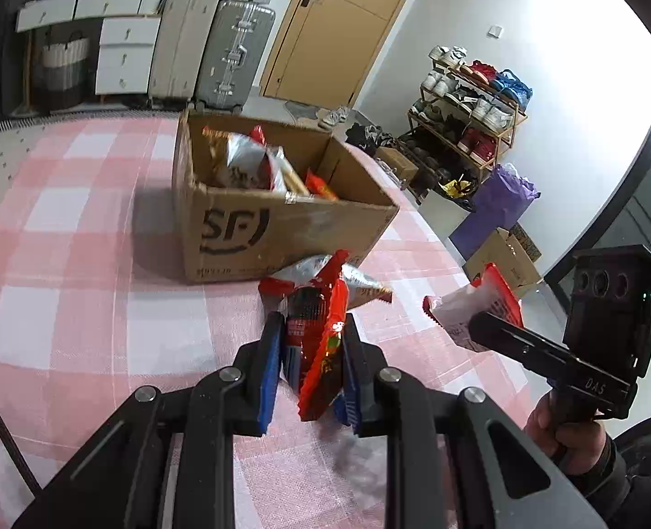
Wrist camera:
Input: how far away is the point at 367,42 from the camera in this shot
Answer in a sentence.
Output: Seen from the camera, the point at 367,42 lies at a depth of 242.6 centimeters.
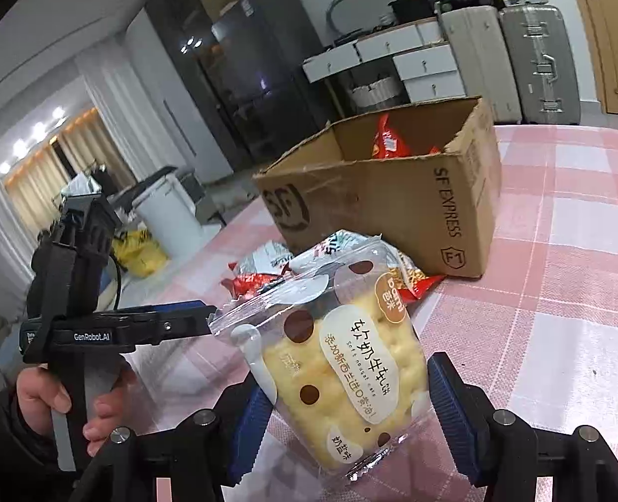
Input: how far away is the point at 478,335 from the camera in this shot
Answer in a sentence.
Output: Seen from the camera, the point at 478,335 lies at a depth of 18.3 centimeters.
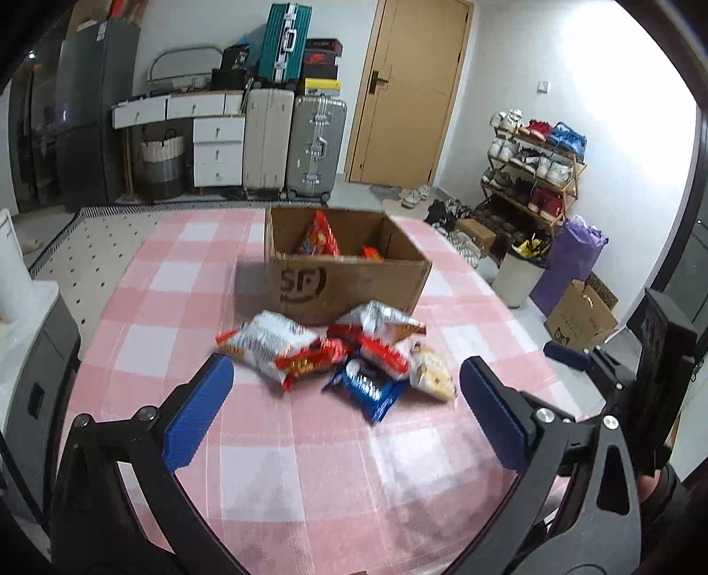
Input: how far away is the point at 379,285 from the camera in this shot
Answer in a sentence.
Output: Seen from the camera, the point at 379,285 lies at a depth of 43.0 centimeters.
